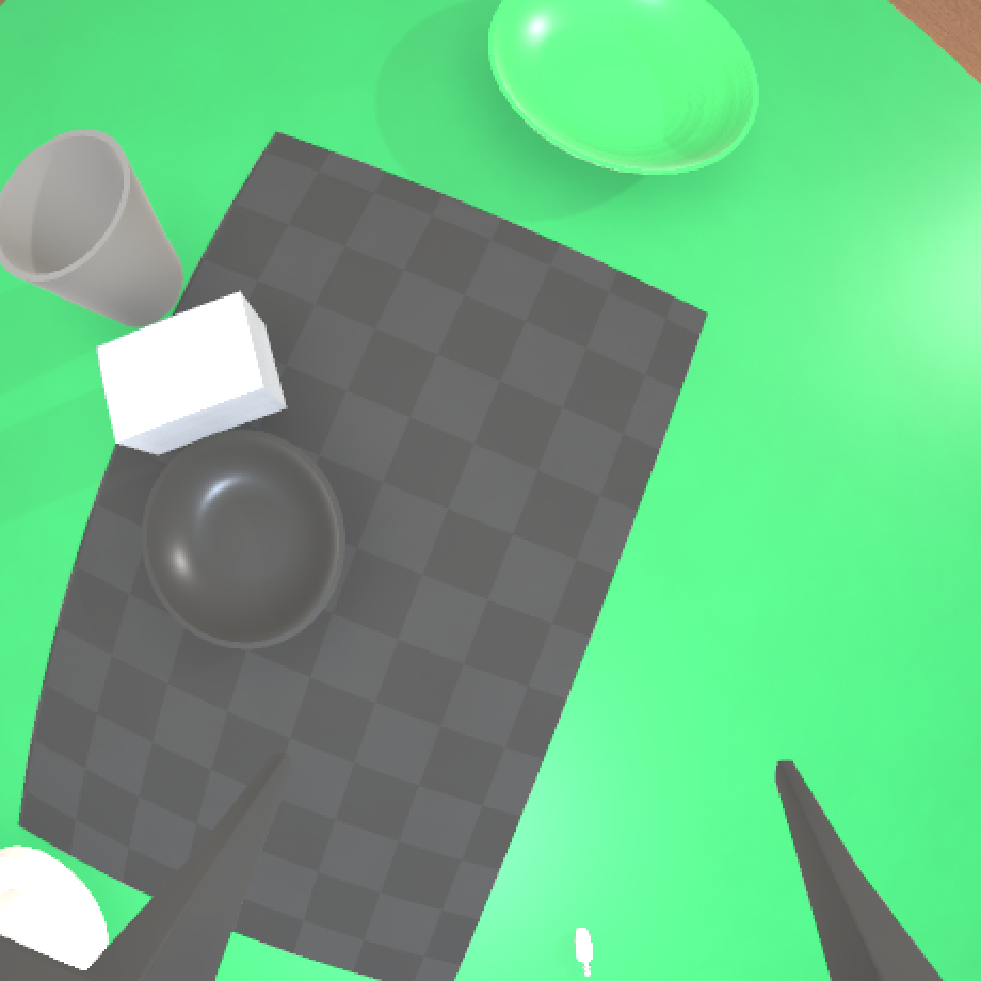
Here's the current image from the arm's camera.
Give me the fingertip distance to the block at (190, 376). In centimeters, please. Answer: The block at (190, 376) is 23.0 centimeters away.
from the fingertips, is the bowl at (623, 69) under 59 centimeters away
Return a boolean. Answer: true
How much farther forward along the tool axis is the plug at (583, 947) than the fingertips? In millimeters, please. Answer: Something like 125 millimeters.
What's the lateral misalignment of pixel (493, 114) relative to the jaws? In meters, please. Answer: Roughly 0.038 meters left for pixel (493, 114).
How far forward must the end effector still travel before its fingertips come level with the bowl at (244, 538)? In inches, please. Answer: Looks like 7.1 inches.
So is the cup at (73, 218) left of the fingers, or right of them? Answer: Left, that's it.
